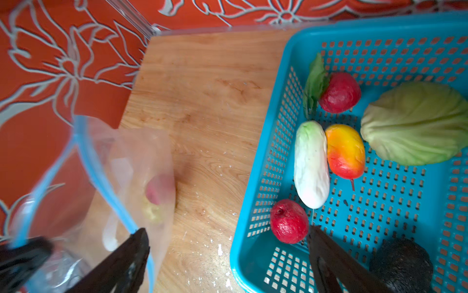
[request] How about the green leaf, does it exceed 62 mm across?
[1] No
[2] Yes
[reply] 1
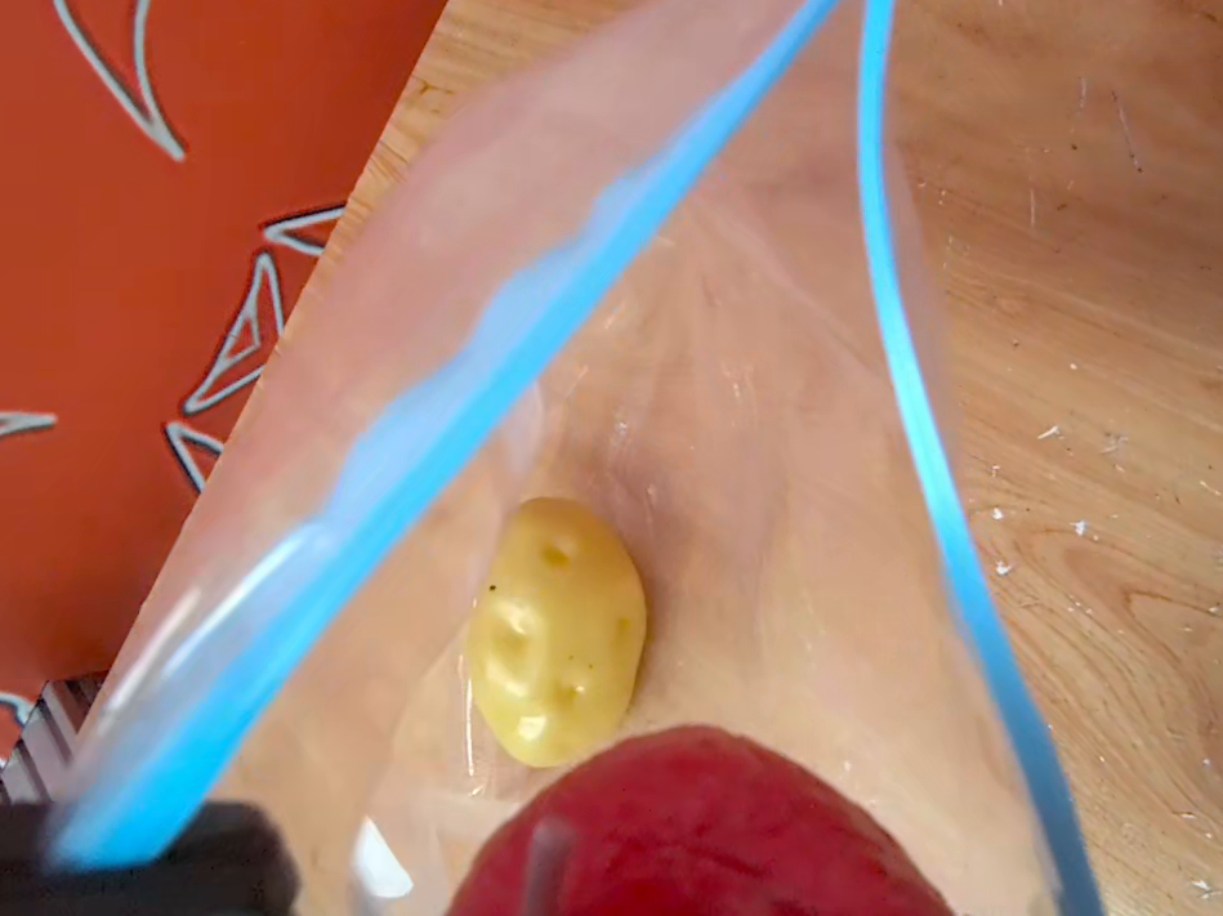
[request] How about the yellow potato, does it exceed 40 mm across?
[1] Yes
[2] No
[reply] 1
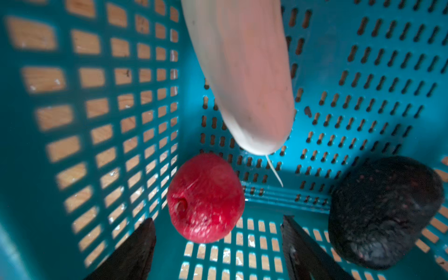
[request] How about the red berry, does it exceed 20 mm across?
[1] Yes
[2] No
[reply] 1
